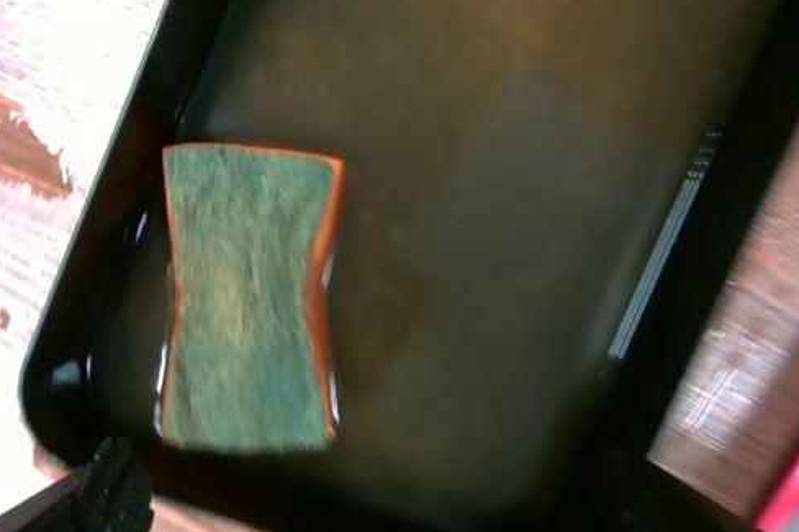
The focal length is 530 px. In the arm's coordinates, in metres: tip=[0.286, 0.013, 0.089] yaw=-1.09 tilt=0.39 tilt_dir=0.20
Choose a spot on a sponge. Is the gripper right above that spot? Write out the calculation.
Sponge: pixel (252, 197)
Going straight down, the gripper lands at: (340, 362)
Error right in the image ≈ -0.027 m
Error up in the image ≈ 0.055 m
Image right, in the arm's axes = (cos(yaw), sin(yaw)) = (cos(-1.09), sin(-1.09)) = (0.462, -0.887)
Image up, in the arm's axes = (-sin(yaw), cos(yaw)) = (0.887, 0.462)
Move = error right * image right + error up * image up = -0.027 * (0.462, -0.887) + 0.055 * (0.887, 0.462) = (0.036, 0.049) m
New position = tip + move = (0.286, 0.013) + (0.036, 0.049) = (0.322, 0.062) m
Length of the move = sqrt(0.036^2 + 0.049^2) = 0.061 m
Lined up (within 0.02 m)? 0.061 >= 0.02, so no
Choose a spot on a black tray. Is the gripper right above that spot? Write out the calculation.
Black tray: pixel (511, 112)
Going straight down, the gripper lands at: (340, 362)
Error right in the image ≈ 0.060 m
Error up in the image ≈ 0.088 m
Image right, in the arm's axes = (cos(yaw), sin(yaw)) = (cos(-1.09), sin(-1.09)) = (0.462, -0.887)
Image up, in the arm's axes = (-sin(yaw), cos(yaw)) = (0.887, 0.462)
Move = error right * image right + error up * image up = 0.060 * (0.462, -0.887) + 0.088 * (0.887, 0.462) = (0.106, -0.013) m
New position = tip + move = (0.286, 0.013) + (0.106, -0.013) = (0.392, 0.000) m
Length of the move = sqrt(0.106^2 + (-0.013)^2) = 0.107 m
Lined up (within 0.02 m)? 0.107 >= 0.02, so no
